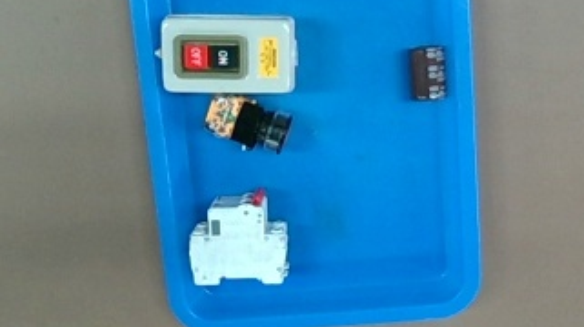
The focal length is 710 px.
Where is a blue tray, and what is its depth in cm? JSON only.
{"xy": [368, 184], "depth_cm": 60.9}
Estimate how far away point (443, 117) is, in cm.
59.4
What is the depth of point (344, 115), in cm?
59.7
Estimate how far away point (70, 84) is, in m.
0.588
